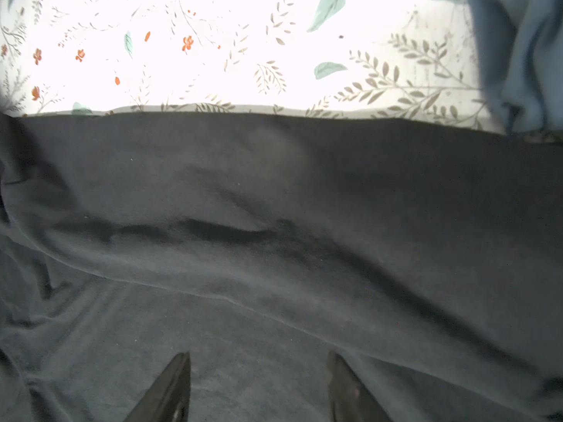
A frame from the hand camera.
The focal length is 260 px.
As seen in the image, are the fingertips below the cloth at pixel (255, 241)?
yes
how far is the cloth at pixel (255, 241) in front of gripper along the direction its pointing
3.9 inches
